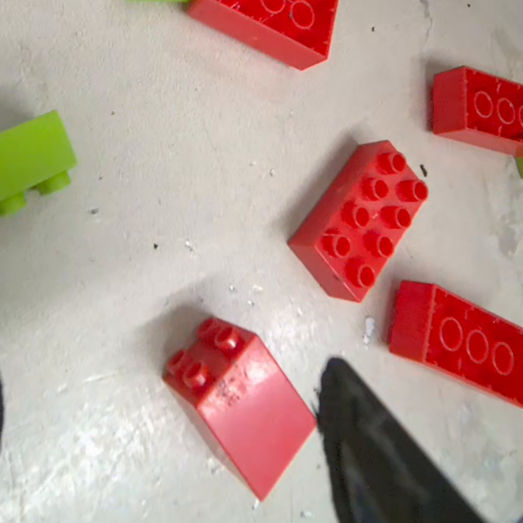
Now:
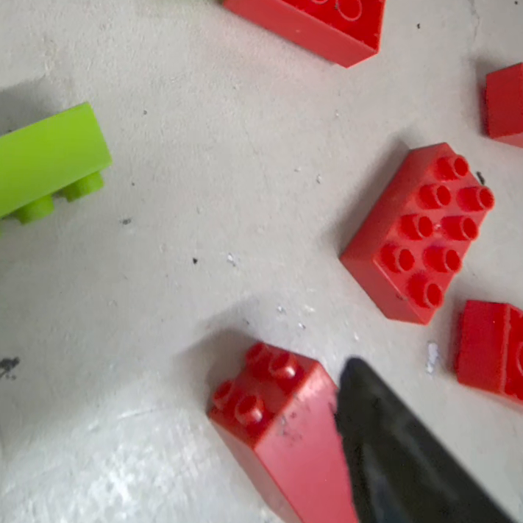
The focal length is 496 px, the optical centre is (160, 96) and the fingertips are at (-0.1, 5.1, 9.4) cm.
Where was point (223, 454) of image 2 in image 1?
[176, 412]
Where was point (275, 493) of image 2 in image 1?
[217, 445]
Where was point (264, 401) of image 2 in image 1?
[208, 367]
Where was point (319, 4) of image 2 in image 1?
[274, 13]
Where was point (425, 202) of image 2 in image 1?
[365, 194]
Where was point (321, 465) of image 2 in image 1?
[254, 422]
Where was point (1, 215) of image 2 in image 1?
out of view
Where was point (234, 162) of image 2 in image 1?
[194, 158]
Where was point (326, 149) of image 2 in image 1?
[279, 145]
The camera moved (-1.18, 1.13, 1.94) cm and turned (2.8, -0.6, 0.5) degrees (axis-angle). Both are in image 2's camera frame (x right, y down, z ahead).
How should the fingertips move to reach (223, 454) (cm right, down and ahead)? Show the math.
Match in image 1: (176, 412)
Lens distortion: small
Corrected for the turn = (176, 412) rotated by (-2.8, 0.6, -0.5) degrees = (185, 447)
Parallax in x = 185 − 223 = -38 px
Pixels from centre = 185 − 160 = 25 px
Depth = (focal length × move right − pixels from centre × move ahead) / parallax = (496 × (-1.18) − 25 × 1.94) / (-38) = (-585.28 − 48.5) / (-38) = -633.78 / (-38) = 16.7 cm
Right of the camera ≈ 2.1 cm
Down from the camera ≈ 11.3 cm
From the fingertips = (right, down, depth) − fingertips = (2.1, 11.3, 16.7) − (-0.1, 5.1, 9.4) = (2.2, 6.2, 7.3) cm
Between the fingers? no
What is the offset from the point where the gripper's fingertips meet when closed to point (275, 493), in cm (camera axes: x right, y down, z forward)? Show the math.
Match in image 1: (217, 445)
Lens distortion: small
Corrected for the turn = (217, 445) rotated by (-2.8, 0.6, -0.5) degrees = (228, 482)
Parallax in x = 228 − 275 = -47 px
Pixels from centre = 228 − 160 = 68 px
Depth = (focal length × move right − pixels from centre × move ahead) / parallax = (496 × (-1.18) − 68 × 1.94) / (-47) = (-585.28 − 131.92) / (-47) = -717.2 / (-47) = 15.3 cm
Right of the camera ≈ 3.6 cm
Down from the camera ≈ 11.5 cm
From the fingertips = (right, down, depth) − fingertips = (3.6, 11.5, 15.3) − (-0.1, 5.1, 9.4) = (3.7, 6.4, 5.9) cm
Between the fingers? no
